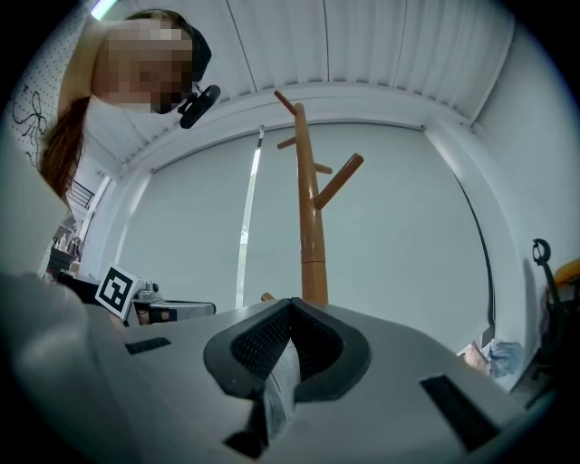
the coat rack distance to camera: 17.3 centimeters
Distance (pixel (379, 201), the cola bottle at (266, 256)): Not in view
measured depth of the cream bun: Not found
